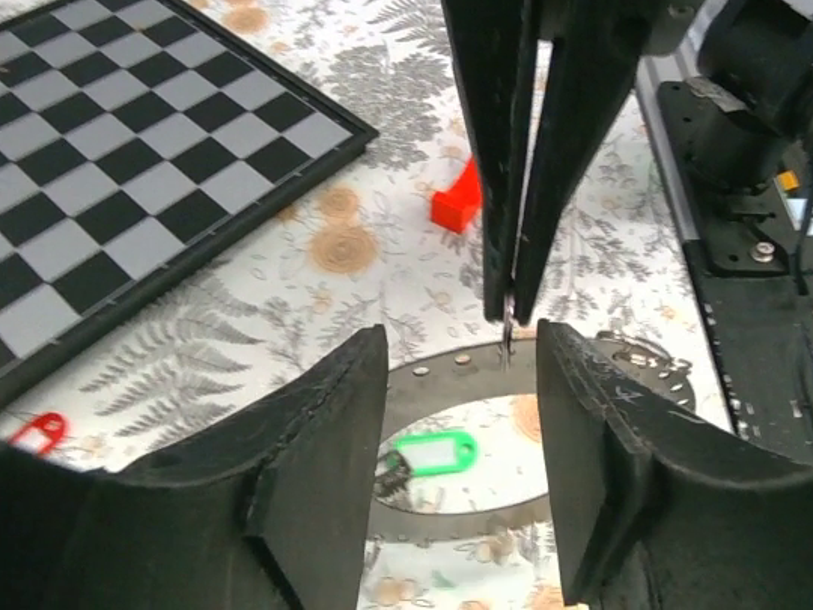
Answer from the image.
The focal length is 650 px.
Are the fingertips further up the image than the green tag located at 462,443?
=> Yes.
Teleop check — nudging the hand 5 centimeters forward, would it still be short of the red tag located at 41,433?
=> Yes.
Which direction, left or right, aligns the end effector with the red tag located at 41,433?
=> Left.
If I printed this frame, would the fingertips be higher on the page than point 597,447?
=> Yes.
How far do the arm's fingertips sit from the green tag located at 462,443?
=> 22.8 centimeters.
